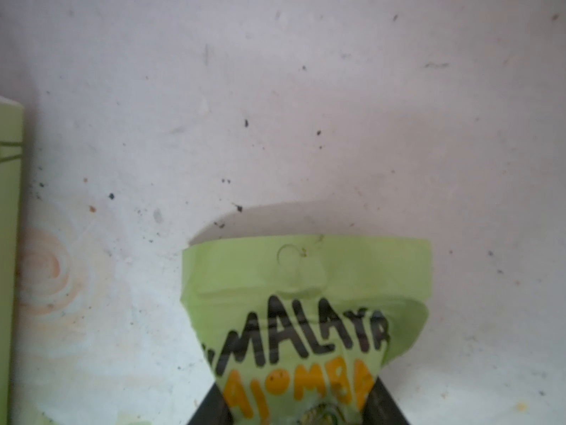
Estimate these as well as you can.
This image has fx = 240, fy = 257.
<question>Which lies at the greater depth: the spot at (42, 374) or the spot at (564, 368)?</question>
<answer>The spot at (42, 374)</answer>
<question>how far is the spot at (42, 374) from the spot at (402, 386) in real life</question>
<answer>16.7cm</answer>
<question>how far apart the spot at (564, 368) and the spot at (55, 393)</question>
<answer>22.5cm</answer>
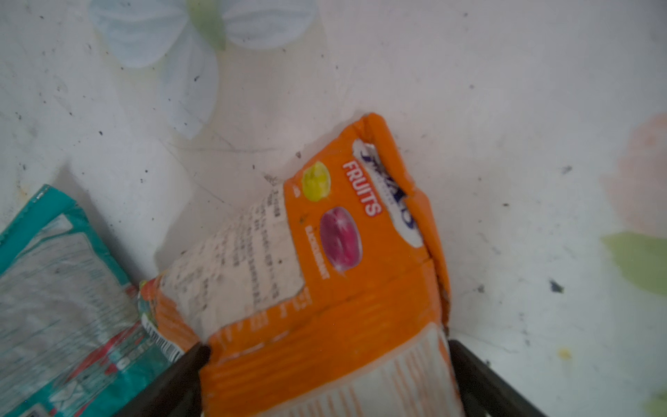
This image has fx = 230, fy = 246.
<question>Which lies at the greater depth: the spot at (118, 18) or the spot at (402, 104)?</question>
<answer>The spot at (118, 18)</answer>
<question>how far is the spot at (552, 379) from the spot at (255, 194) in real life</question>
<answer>14.7cm</answer>
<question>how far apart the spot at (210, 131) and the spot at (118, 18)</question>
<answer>7.0cm</answer>
